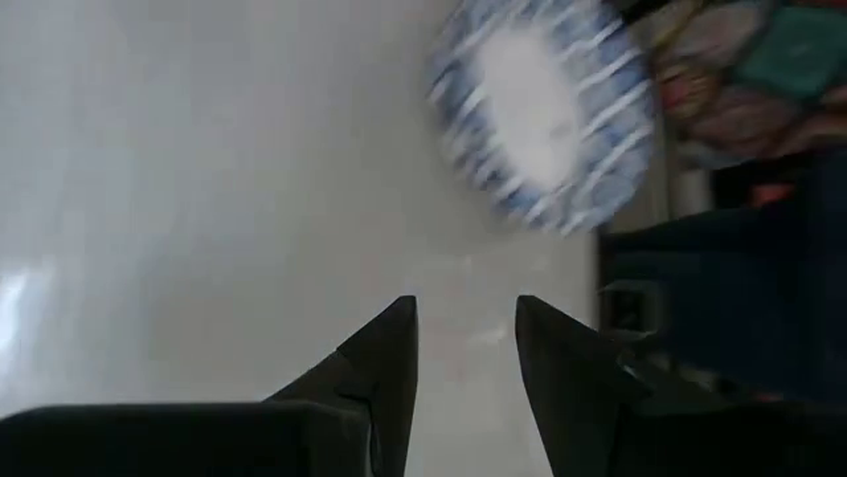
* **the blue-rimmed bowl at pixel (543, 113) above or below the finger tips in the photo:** above
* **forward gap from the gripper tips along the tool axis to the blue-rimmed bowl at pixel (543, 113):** 26.6 cm
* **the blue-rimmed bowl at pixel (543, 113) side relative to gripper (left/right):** right
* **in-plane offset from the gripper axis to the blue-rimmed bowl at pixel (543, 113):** right: 8.3 cm, then up: 3.5 cm
